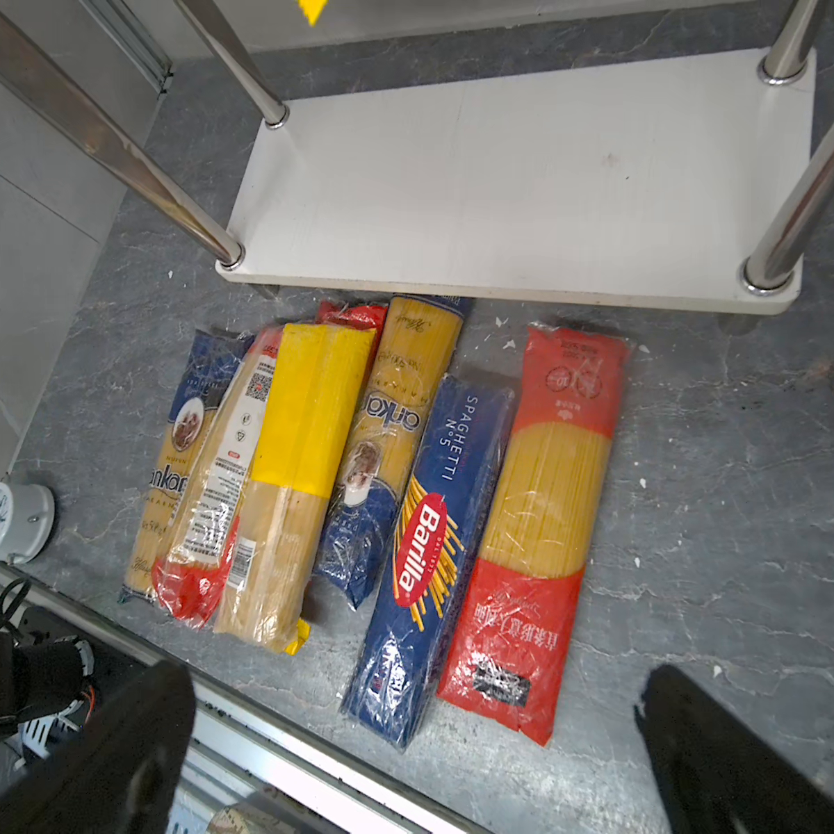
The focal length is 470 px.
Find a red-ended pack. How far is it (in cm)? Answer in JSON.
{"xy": [517, 620], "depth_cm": 34.1}
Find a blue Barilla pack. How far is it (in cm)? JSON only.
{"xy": [456, 467], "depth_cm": 37.2}
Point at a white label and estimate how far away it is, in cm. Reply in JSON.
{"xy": [211, 516], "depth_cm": 43.7}
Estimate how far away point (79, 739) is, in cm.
6.9
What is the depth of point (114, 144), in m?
0.351
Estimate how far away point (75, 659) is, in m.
0.466
